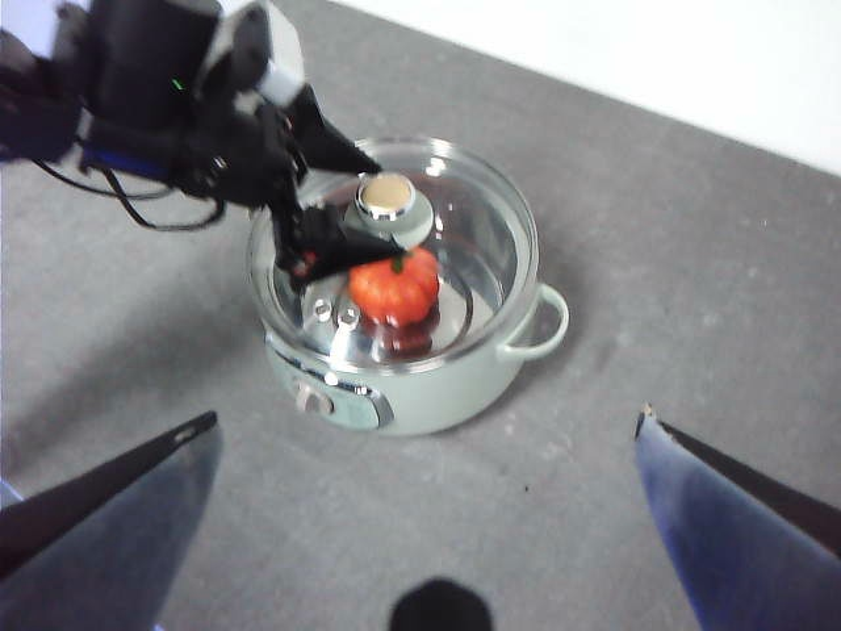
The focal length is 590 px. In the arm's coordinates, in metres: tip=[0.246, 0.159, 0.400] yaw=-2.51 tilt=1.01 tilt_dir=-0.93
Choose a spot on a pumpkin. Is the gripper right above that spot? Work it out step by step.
Pumpkin: pixel (396, 288)
Going straight down, the gripper lands: below the picture
Offset right in the picture ≈ -0.030 m
Offset up in the picture ≈ 0.262 m
Picture right, in the arm's axes = (cos(yaw), sin(yaw)) = (cos(-2.51), sin(-2.51)) = (-0.807, -0.590)
Picture up, in the arm's axes = (-sin(yaw), cos(yaw)) = (0.590, -0.807)
Move = offset right × picture right + offset up × picture up = -0.030 × (-0.807, -0.590) + 0.262 × (0.590, -0.807) = (0.179, -0.194) m
New position = tip + move = (0.246, 0.159) + (0.179, -0.194) = (0.425, -0.035) m
Length of the move = √(0.179² + (-0.194)²) = 0.264 m
Lined up (within 0.02 m)? 0.264 ≥ 0.02, so no
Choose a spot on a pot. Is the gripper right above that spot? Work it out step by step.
Pot: pixel (434, 396)
Going straight down, the gripper lands: below the picture
Offset right in the picture ≈ 0.004 m
Offset up in the picture ≈ 0.164 m
Picture right, in the arm's axes = (cos(yaw), sin(yaw)) = (cos(-2.51), sin(-2.51)) = (-0.807, -0.590)
Picture up, in the arm's axes = (-sin(yaw), cos(yaw)) = (0.590, -0.807)
Move = offset right × picture right + offset up × picture up = 0.004 × (-0.807, -0.590) + 0.164 × (0.590, -0.807) = (0.094, -0.135) m
New position = tip + move = (0.246, 0.159) + (0.094, -0.135) = (0.340, 0.024) m
Length of the move = √(0.094² + (-0.135)²) = 0.165 m
Lined up (within 0.02 m)? 0.165 ≥ 0.02, so no
